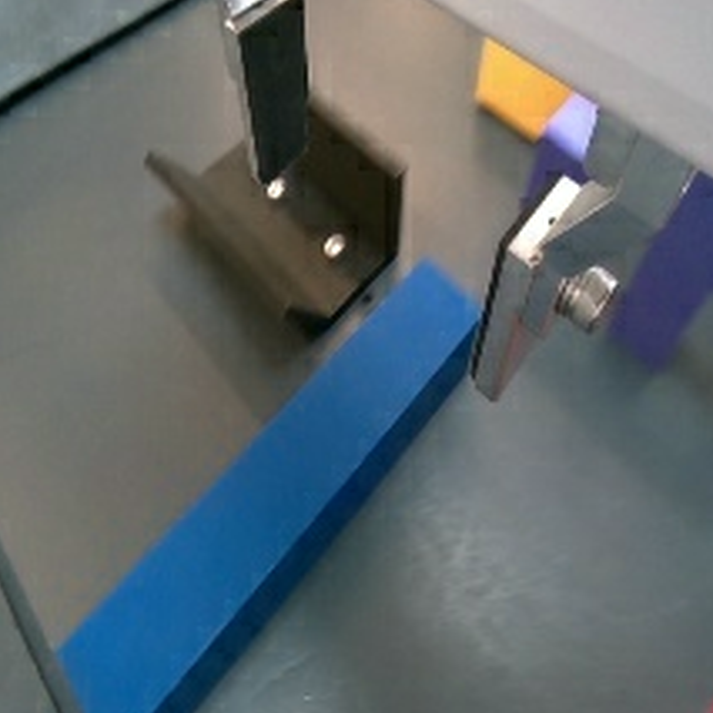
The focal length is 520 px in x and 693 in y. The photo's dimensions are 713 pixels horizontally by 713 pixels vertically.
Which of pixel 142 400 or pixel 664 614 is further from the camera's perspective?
pixel 142 400

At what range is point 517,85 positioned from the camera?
13.26 inches

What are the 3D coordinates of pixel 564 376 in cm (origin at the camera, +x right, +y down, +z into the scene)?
(10.8, 0.8, 27.3)

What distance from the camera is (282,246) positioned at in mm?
301

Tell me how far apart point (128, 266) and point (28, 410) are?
8.0 centimetres

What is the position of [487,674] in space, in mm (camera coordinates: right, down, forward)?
(53, 97, 212)

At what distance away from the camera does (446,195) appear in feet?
1.076

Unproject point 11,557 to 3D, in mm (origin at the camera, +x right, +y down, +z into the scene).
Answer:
(-156, 68, 231)

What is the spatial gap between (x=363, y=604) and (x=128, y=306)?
178 mm

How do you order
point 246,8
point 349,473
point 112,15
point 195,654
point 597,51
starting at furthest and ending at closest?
1. point 112,15
2. point 349,473
3. point 195,654
4. point 246,8
5. point 597,51

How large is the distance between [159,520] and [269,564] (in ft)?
0.241

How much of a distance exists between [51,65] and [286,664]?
1.169 ft

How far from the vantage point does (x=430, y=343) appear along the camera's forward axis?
0.237 m

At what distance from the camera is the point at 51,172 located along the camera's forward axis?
0.338 m

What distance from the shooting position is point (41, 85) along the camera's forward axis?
14.85 inches

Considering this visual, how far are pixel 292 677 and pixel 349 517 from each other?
0.055 metres

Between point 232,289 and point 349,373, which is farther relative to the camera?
point 232,289

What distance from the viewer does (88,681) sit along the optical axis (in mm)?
178

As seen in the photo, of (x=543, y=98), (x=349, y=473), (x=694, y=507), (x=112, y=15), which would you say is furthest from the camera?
(x=112, y=15)

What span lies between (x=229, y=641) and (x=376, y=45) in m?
0.333

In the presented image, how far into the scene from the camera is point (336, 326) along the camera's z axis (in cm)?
28.6

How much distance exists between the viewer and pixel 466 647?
0.217m

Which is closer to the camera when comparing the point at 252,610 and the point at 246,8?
the point at 246,8
